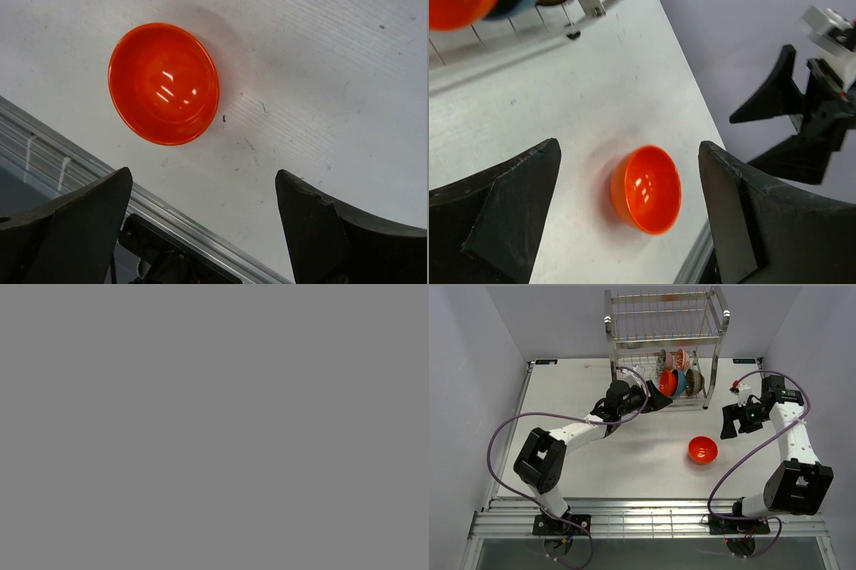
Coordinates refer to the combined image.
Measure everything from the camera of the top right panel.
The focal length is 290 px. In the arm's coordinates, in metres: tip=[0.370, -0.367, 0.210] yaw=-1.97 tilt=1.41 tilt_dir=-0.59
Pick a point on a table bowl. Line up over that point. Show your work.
Table bowl: at (645, 188)
Spot straight below the gripper: (481, 189)
Gap right in the picture ≈ 0.204 m
Gap up in the picture ≈ 0.026 m
Picture right, in the arm's axes = (cos(yaw), sin(yaw)) = (cos(-1.97), sin(-1.97)) = (-0.389, -0.921)
Picture up, in the arm's axes = (-sin(yaw), cos(yaw)) = (0.921, -0.389)
Move = gap right × picture right + gap up × picture up = 0.204 × (-0.389, -0.921) + 0.026 × (0.921, -0.389) = (-0.055, -0.198) m
Target = tip + move = (0.370, -0.367) + (-0.055, -0.198) = (0.315, -0.565) m
Distance to move = √((-0.055)² + (-0.198)²) = 0.205 m
Lined up to begin with (within 0.02 m)? 0.205 ≥ 0.02, so no
